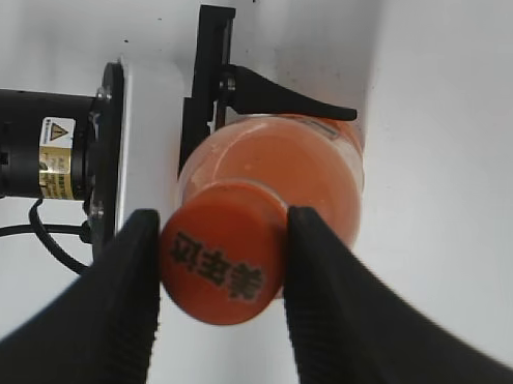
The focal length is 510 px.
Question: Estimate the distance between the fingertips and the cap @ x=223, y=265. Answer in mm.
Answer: 16 millimeters in a straight line.

